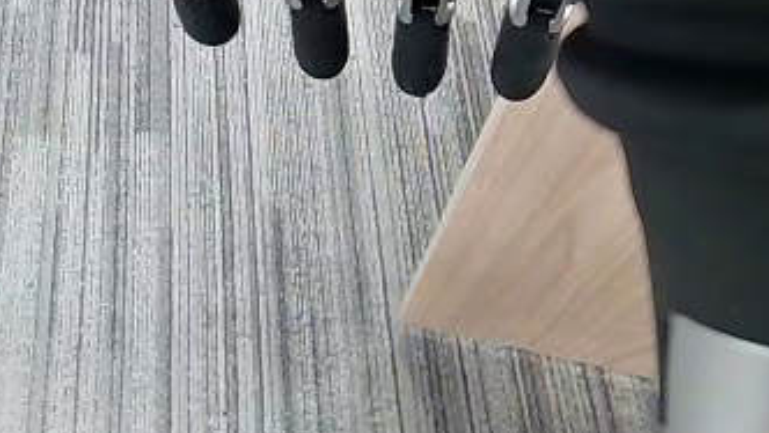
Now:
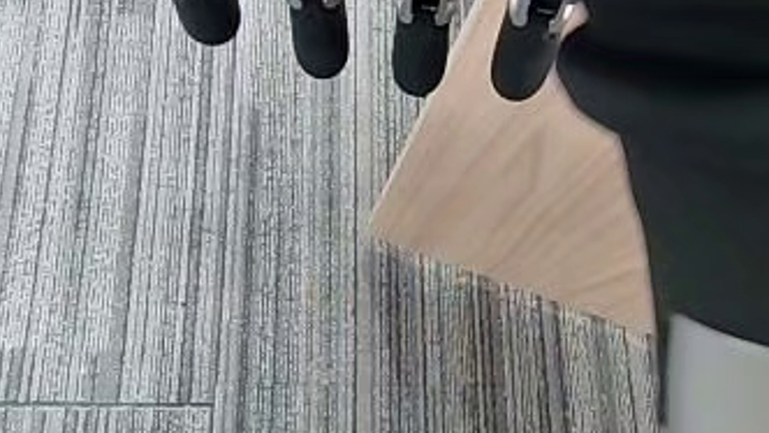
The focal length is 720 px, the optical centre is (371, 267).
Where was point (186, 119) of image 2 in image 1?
[210, 226]
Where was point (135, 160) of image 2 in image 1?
[164, 274]
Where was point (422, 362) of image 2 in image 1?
out of view
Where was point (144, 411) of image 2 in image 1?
out of view
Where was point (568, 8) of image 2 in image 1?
on the gripper
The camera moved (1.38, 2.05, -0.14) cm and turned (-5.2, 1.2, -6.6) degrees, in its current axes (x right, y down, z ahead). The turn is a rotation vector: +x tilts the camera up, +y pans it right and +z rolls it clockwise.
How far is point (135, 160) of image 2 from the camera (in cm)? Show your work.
Same point in image 1: (164, 274)
Lens distortion: small
Corrected for the turn = (164, 274) rotated by (5.2, -1.2, 6.6) degrees = (151, 183)
Disparity in y = 183 - 160 = 23 px
Pixels from centre = 183 - 267 = -84 px
Depth = (focal length * move down - pixels from centre * move ahead) / disparity = (720 * 2.05 - (-84) * (-0.14)) / 23 = (1476 - 11.76) / 23 = 1464.24 / 23 = 63.7 cm
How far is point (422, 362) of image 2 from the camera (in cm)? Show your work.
Same point in image 1: out of view, so can't triangulate
Depth by eye ~ 61.6 cm
